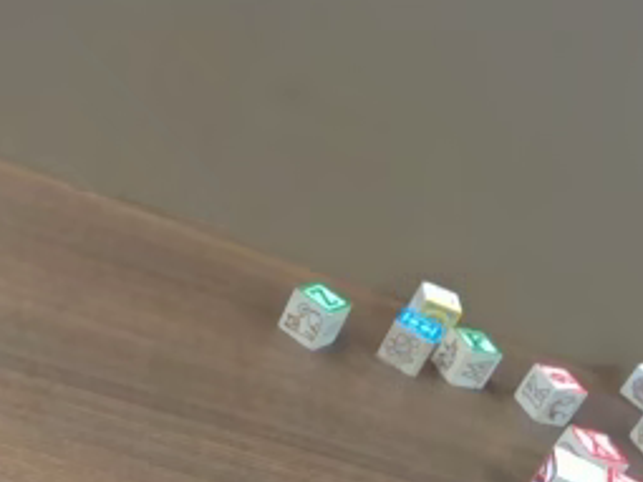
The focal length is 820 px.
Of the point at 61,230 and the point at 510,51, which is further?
the point at 510,51

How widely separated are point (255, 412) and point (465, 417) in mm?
158

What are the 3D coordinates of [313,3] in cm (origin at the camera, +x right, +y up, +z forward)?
(-0.7, 15.8, 57.2)

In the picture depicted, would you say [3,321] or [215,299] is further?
[215,299]

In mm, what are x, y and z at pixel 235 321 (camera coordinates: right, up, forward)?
(-56, -52, 519)

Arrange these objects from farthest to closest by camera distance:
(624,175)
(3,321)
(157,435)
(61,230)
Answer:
(624,175)
(61,230)
(3,321)
(157,435)

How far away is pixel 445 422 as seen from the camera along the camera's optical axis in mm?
510

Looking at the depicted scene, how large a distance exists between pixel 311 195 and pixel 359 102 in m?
0.076

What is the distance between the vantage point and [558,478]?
451 mm

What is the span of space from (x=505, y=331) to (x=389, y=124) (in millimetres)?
199

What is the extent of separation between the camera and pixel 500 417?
547mm

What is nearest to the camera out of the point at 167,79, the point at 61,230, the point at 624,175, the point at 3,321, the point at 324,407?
the point at 3,321

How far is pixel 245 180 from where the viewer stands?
0.616m

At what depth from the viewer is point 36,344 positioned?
1.336 feet

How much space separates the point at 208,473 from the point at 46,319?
0.130 m

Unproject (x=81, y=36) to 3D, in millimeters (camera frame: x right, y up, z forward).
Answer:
(-167, 141, 569)

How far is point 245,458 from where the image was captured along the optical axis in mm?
396

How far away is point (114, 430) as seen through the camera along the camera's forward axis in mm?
373

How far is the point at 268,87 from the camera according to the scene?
59.1 cm

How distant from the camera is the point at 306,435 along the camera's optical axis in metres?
0.436

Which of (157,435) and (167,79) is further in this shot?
(167,79)

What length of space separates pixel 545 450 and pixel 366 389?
0.410 ft

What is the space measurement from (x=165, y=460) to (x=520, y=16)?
0.389 m
